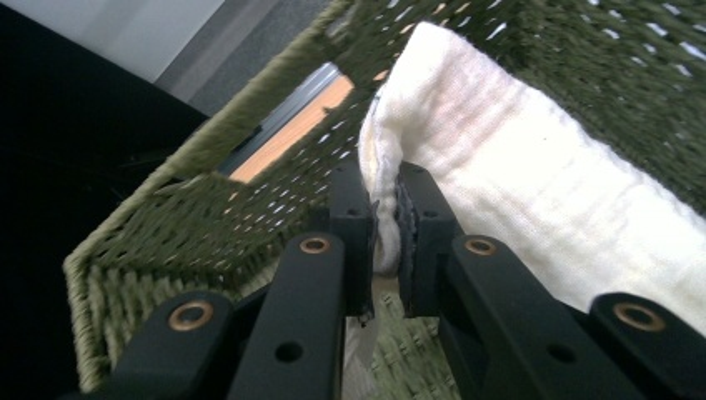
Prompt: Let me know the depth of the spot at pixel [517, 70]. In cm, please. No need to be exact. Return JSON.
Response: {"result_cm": 21}

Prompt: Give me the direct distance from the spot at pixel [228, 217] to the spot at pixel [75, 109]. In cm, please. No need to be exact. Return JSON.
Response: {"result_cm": 96}

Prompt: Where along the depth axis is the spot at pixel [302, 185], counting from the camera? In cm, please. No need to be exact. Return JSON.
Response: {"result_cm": 23}

